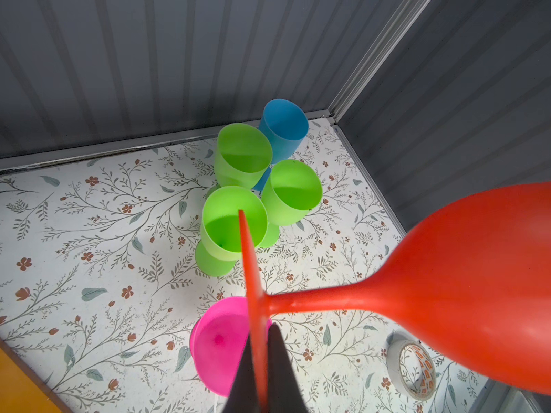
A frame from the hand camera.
### Pixel (92, 367) or pixel (522, 73): which one is nearer the camera?
pixel (92, 367)

### More than 26 centimeters between the camera and pixel (138, 70)? Answer yes or no.
Yes.

### depth of pixel (70, 295)
Use cm. Number only.
31.7

### So how far is pixel (92, 367) from pixel (177, 397), in cm? Number only.
12.0

### Report the depth value at pixel (177, 397). Use cm. Number only.
31.9

### Estimate the real-world distance between pixel (522, 73) and pixel (70, 295). Use cm. Number only.
81.5

### Compute the depth of pixel (296, 260) in camera coordinates. Use cm. Number only.
47.7

### Give the depth of pixel (240, 303) relative to the camera. Use cm. Number only.
26.1

